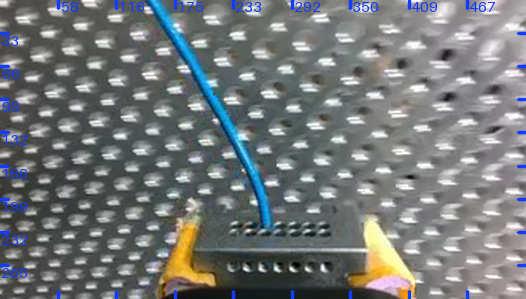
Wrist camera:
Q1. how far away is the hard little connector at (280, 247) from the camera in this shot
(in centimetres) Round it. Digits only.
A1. 11

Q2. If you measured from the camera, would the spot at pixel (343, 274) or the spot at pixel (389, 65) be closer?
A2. spot at pixel (343, 274)

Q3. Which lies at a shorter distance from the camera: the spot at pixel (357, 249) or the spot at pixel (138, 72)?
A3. spot at pixel (357, 249)

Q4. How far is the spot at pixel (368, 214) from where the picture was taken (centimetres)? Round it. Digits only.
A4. 26

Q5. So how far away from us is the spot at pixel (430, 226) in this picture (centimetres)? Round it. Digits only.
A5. 25

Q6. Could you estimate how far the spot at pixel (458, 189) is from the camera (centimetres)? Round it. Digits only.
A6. 24

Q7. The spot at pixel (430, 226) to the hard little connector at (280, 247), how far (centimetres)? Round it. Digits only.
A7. 17

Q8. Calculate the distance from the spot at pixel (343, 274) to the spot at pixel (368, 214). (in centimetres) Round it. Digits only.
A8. 15

